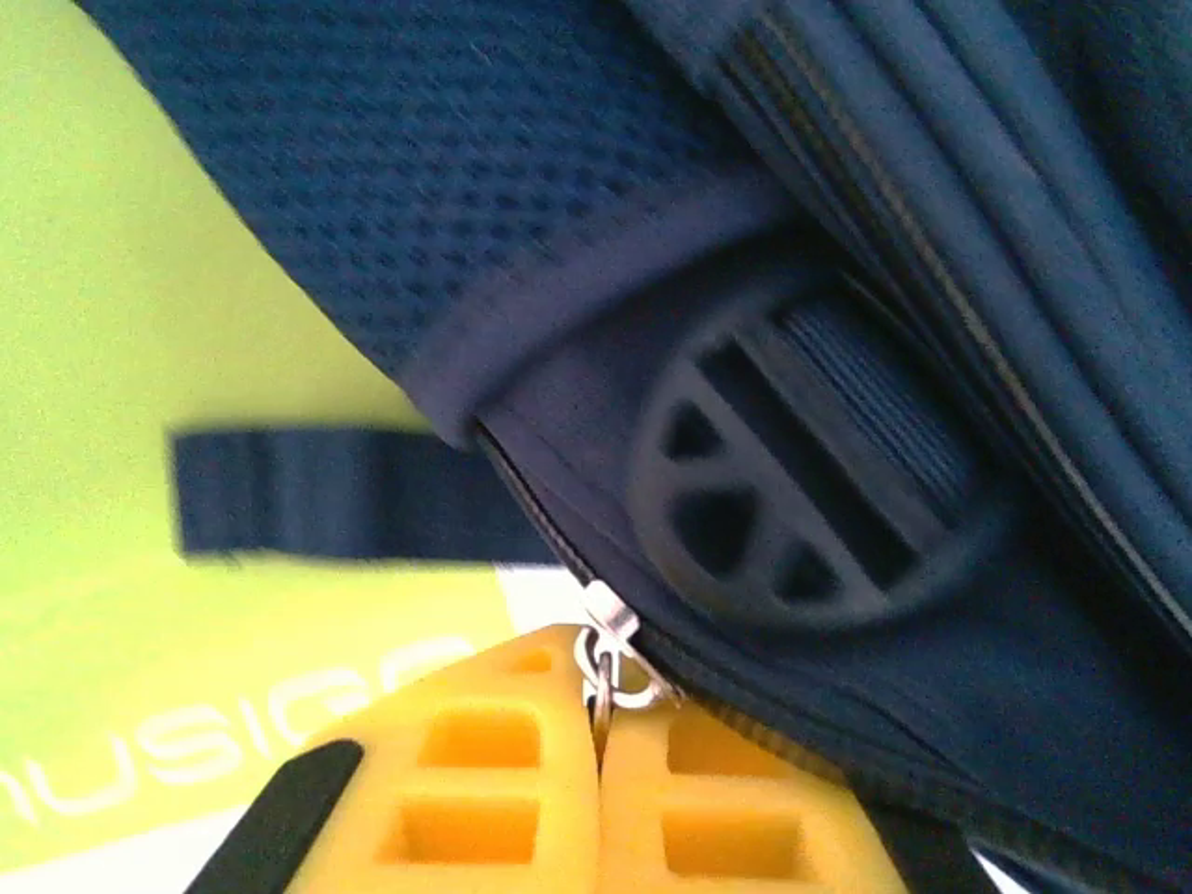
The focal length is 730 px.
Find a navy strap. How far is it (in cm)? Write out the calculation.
Pixel: (304, 492)
Edges: (362, 556), (366, 428)
Size in the image = sqrt((366 - 362)**2 + (556 - 428)**2) = 128 px
Physical size ~ 2.4 cm
Distance = focal length * physical size / size in the image = 730 * 2.4 / 128 = 13.7 cm
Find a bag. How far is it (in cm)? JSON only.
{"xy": [801, 315], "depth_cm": 6.5}
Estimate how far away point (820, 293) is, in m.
0.066
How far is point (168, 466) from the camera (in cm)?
13.8
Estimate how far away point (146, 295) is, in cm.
13.5
